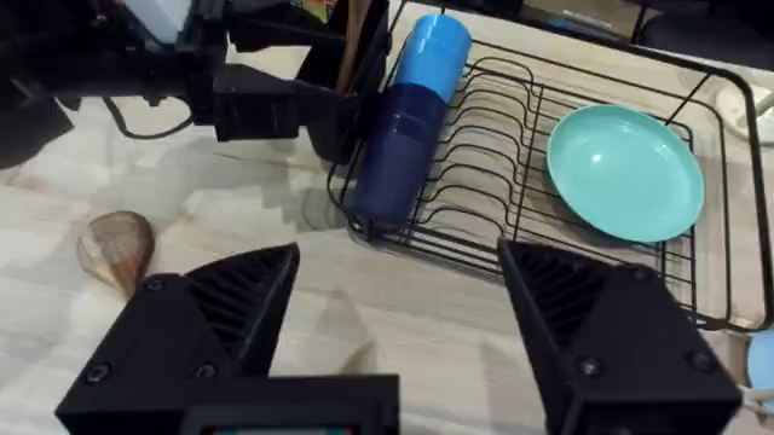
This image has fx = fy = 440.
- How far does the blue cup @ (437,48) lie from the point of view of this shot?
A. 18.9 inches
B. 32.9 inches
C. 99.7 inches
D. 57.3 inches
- A.
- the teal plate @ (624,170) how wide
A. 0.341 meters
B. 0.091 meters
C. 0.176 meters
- C.
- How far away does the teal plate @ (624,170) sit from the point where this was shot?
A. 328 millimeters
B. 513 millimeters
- B.
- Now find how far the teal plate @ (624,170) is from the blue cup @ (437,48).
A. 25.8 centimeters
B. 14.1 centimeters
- A.
